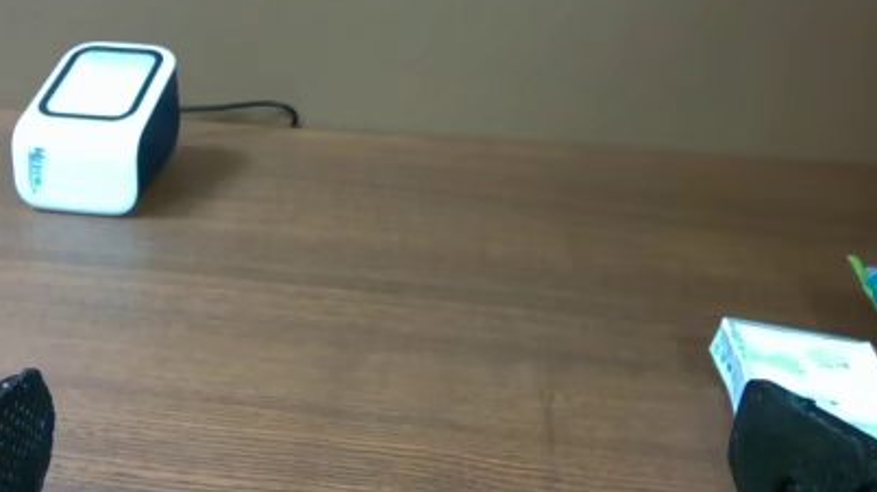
How far in front of the end effector tip, along its axis, is the white barcode scanner at x=96, y=131?

Approximately 14.4in.

How big is the sideways gap from the hand to the white barcode scanner at x=96, y=131, and which way?

It comes to 8.0in left.

